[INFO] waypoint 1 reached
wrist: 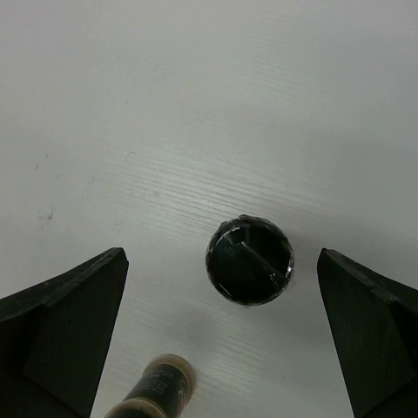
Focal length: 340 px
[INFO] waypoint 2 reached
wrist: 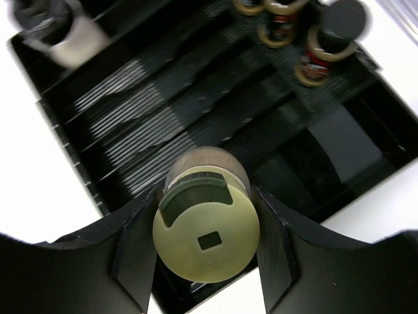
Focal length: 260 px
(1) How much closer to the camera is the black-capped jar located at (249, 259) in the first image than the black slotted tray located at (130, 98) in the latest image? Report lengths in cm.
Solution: 18.0
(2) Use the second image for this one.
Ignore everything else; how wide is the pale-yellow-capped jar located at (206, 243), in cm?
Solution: 4.2
